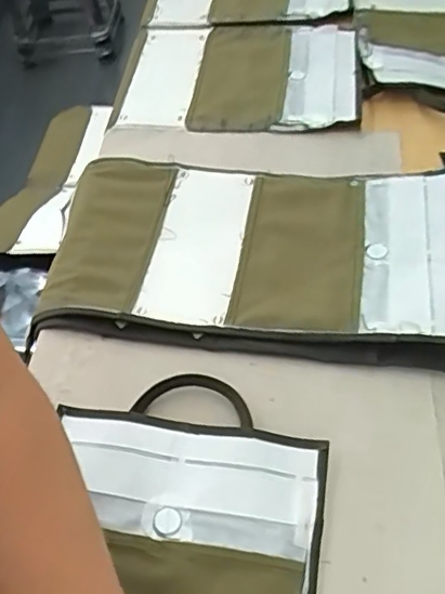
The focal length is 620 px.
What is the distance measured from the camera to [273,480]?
478 mm

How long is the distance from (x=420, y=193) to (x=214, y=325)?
27.0 cm

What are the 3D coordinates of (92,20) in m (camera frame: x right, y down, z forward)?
(-0.489, -1.041, 2.392)

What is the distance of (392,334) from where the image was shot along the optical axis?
1.771 ft

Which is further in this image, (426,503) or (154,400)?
(154,400)

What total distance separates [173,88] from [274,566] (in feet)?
2.177

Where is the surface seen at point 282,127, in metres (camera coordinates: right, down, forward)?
(0.074, -0.211, 0.780)

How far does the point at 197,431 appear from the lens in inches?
20.07

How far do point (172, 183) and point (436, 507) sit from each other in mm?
438

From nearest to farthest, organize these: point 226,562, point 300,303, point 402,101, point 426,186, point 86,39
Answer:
point 226,562
point 300,303
point 426,186
point 402,101
point 86,39

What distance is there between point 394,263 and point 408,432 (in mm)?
173

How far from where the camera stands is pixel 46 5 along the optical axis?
8.575 feet

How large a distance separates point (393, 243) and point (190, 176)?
24.5 cm

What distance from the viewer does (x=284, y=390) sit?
540 mm

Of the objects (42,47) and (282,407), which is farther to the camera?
(42,47)

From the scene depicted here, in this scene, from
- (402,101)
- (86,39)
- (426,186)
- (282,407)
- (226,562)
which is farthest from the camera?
(86,39)

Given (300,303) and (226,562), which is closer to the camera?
(226,562)

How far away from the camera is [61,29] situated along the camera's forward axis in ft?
7.997

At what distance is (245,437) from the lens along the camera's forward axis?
0.497 m

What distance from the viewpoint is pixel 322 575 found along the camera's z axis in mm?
440

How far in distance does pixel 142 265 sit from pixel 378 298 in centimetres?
23.7

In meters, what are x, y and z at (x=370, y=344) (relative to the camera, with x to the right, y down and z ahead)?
(0.132, 0.043, 0.547)

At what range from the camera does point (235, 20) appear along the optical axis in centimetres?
99.5
